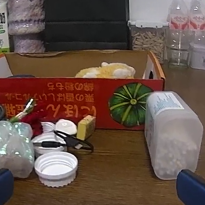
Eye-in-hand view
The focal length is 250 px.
(1) Jaw opening for the white screw cap located at (56, 167)?
A. 26 millimeters
B. 41 millimeters
C. 17 millimeters
D. 65 millimeters
Solution: B
(2) Depth to the white screw cap located at (56, 167), please.
A. 235 millimeters
B. 384 millimeters
Solution: A
(3) Which sits in front relative to the camera, the red cardboard box located at (55, 100) or the iridescent plastic bag located at (2, 148)?
A. the iridescent plastic bag
B. the red cardboard box
Solution: A
(4) i need the depth for the yellow eraser located at (85, 127)
A. 305 millimeters
B. 526 millimeters
Solution: A
